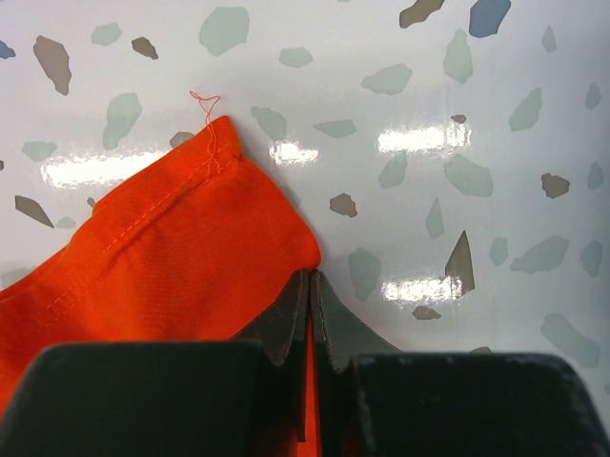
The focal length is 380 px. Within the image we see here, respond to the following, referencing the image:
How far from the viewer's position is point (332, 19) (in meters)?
0.129

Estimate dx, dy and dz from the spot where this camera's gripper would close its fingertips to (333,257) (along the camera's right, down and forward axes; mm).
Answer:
(10, -9, 1)

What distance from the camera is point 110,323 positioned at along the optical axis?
0.149m

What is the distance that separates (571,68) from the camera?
129 mm

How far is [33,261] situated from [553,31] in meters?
0.219

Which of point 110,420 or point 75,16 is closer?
point 110,420

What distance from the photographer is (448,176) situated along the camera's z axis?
0.459ft

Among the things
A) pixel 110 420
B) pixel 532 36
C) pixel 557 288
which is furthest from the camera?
pixel 557 288

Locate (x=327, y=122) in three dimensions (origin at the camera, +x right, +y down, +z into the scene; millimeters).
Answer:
(5, -41, 138)

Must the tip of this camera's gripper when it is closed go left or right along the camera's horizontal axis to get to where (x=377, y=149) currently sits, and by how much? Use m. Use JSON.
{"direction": "right", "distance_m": 0.026}

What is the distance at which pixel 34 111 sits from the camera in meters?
0.142

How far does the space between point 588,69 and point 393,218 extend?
8.4 cm

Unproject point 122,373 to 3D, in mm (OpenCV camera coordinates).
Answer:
(-16, 12, 32)

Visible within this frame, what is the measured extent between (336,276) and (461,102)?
3.15 inches

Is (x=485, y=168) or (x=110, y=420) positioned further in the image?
(x=485, y=168)

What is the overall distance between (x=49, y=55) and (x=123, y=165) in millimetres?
46

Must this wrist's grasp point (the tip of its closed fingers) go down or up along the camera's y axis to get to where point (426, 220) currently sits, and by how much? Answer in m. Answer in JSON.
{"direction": "up", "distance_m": 0.023}

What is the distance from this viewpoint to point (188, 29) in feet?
0.434

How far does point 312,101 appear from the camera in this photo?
0.446 ft

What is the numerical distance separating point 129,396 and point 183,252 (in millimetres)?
120

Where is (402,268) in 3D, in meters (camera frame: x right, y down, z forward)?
(0.036, 0.013, 0.149)

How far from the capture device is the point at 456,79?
13.2 cm

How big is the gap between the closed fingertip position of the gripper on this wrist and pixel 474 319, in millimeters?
70

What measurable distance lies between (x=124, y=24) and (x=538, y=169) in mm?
160

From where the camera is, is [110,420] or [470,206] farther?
[470,206]

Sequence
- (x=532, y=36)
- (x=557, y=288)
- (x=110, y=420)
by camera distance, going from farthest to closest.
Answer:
(x=557, y=288), (x=532, y=36), (x=110, y=420)

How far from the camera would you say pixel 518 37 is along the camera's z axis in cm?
12.7
